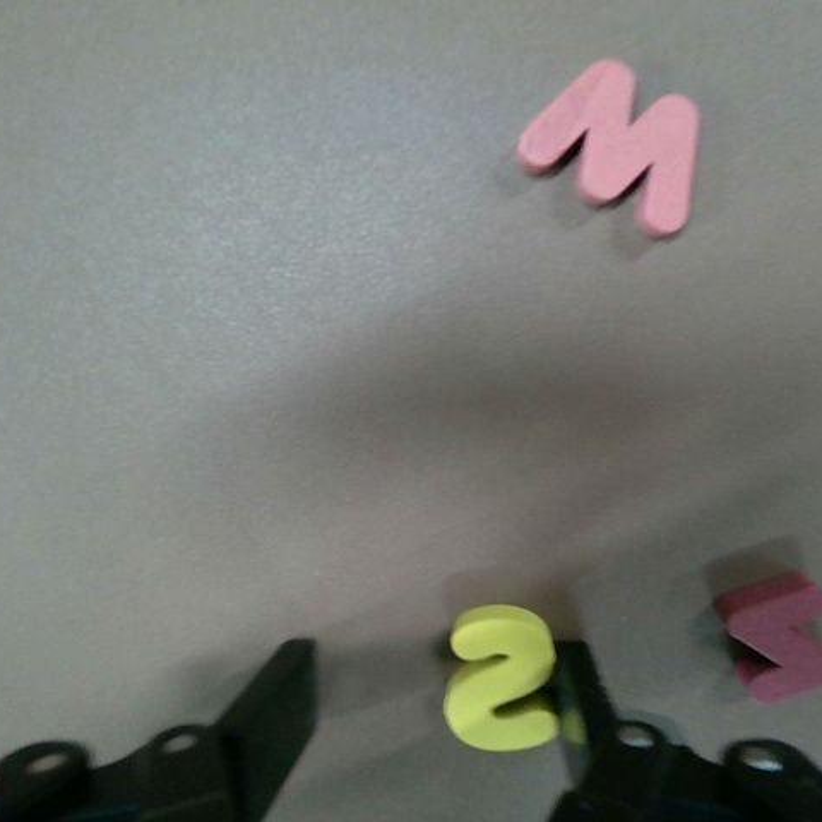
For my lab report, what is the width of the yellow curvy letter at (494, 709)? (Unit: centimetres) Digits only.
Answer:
2.1
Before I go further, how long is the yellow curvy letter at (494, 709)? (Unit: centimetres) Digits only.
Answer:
3.3
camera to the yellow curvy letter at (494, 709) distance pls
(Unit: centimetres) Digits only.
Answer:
14.8
